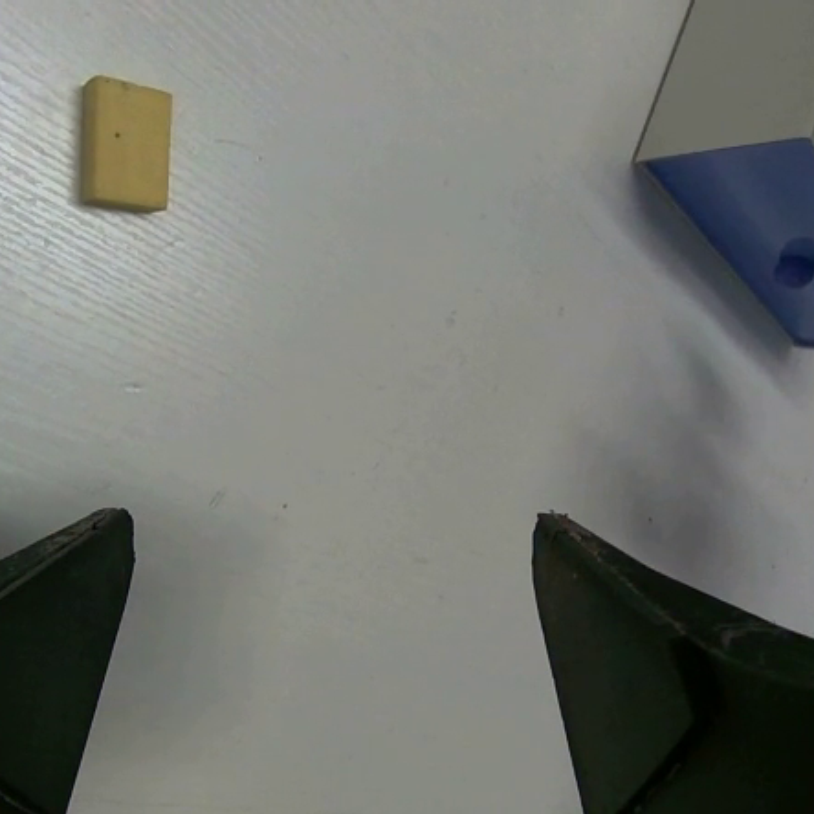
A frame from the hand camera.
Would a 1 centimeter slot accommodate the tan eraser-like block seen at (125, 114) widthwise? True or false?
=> False.
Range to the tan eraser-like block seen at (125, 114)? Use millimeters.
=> Around 197 millimeters.
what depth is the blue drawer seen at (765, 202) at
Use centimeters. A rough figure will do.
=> Around 34 centimeters.
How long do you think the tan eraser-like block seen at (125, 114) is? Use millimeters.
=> Around 33 millimeters.
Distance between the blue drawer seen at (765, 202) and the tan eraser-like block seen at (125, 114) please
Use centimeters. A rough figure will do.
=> Around 30 centimeters.
